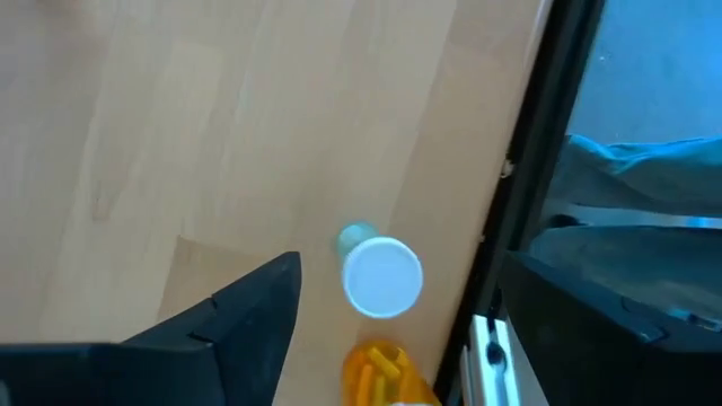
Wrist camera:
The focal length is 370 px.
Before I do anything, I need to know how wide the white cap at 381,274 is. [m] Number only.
0.026
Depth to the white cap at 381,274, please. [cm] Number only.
11.9
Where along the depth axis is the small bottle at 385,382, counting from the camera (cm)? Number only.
17.5
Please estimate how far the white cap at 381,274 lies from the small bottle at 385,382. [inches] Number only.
3.3
